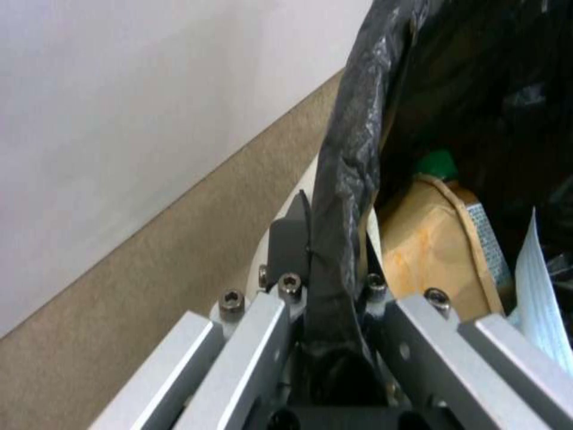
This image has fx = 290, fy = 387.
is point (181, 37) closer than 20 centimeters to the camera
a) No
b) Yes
a)
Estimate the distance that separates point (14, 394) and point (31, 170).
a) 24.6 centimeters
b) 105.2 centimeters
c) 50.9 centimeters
a)
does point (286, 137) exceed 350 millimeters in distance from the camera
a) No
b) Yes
b)
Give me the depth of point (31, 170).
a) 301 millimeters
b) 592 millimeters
a)
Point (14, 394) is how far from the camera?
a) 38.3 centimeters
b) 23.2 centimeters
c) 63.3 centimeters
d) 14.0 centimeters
a)
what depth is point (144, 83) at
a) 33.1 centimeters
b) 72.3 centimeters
a)
